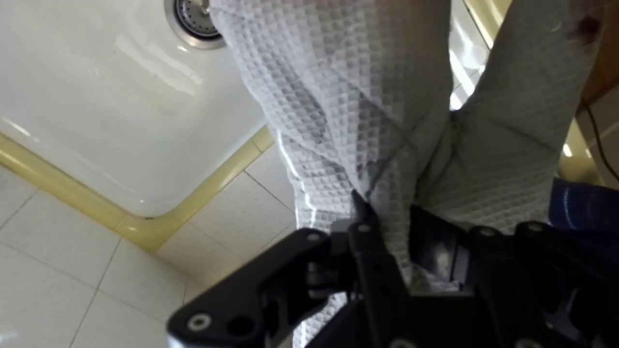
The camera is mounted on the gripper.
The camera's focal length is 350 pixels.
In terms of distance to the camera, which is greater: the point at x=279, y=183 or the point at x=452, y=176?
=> the point at x=279, y=183
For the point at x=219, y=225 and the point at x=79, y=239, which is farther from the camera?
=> the point at x=219, y=225
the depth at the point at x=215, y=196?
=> approximately 48 cm
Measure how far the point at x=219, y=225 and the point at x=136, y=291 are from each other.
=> approximately 13 cm
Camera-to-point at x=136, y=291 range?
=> approximately 44 cm
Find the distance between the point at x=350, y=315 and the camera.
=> approximately 9 cm
